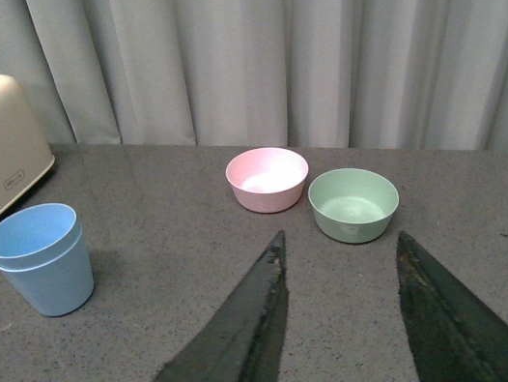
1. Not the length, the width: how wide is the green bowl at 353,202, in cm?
11.3cm
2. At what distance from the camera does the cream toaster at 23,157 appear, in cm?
56.6cm
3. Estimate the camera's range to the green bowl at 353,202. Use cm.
55.9cm
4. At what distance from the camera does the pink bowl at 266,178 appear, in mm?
609mm
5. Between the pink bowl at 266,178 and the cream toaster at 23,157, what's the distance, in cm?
36.1cm
